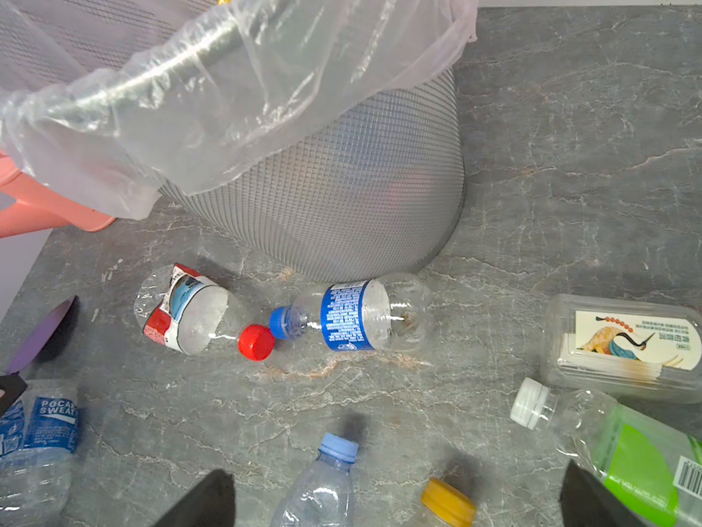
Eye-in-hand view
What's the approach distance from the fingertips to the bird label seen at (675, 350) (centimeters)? 13.9 cm
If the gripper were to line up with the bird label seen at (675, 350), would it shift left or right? right
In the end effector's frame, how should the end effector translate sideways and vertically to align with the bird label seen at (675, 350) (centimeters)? right by 18.4 cm; down by 6.9 cm
